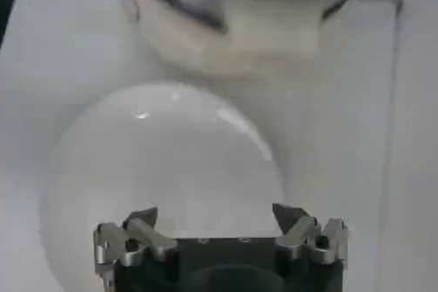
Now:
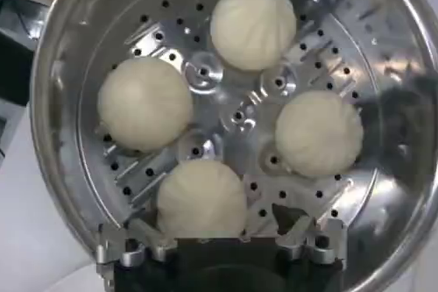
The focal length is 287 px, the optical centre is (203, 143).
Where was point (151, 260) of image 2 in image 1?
on the gripper
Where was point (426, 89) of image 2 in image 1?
out of view
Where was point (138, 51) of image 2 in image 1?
out of view
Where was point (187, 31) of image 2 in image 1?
out of view
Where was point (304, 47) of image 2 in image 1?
out of view
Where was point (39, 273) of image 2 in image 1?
[63, 119]
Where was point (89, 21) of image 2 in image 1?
out of view
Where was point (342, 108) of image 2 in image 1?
out of view
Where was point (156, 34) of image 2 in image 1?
out of view
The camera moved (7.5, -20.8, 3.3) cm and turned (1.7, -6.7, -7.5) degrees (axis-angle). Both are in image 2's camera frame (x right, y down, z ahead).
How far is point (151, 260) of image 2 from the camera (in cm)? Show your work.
Same point in image 1: it moves with the camera, so can't triangulate
Depth ≈ 12.4 cm
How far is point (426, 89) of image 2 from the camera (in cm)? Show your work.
Same point in image 1: out of view, so can't triangulate
Depth ≈ 21.4 cm
